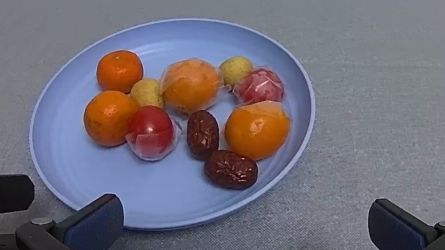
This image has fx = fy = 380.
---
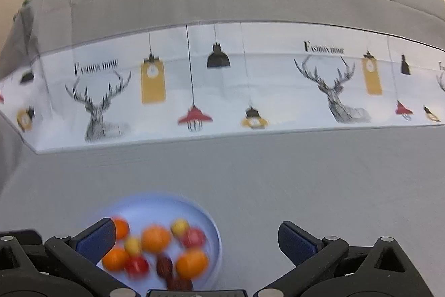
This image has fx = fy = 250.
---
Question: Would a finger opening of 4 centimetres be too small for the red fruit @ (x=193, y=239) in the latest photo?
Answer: no

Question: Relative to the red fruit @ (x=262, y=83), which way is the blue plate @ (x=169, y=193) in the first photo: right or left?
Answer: left

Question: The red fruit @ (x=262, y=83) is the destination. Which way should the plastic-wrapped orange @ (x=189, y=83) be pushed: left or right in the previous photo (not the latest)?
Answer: right

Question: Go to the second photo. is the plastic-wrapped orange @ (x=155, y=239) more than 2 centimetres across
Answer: yes

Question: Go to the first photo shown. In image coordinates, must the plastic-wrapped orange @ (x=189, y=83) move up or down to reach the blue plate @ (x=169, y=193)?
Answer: down

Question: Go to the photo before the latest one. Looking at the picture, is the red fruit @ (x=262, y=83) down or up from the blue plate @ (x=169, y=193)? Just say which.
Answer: up

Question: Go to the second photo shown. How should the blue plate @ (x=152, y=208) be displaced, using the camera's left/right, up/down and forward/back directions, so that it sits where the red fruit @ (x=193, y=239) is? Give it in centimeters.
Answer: 6.4 centimetres right, 2.7 centimetres down, 6.5 centimetres back

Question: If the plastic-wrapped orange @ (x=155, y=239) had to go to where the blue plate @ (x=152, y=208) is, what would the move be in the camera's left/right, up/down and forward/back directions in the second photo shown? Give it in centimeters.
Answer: 1.6 centimetres left, 2.6 centimetres up, 7.2 centimetres forward

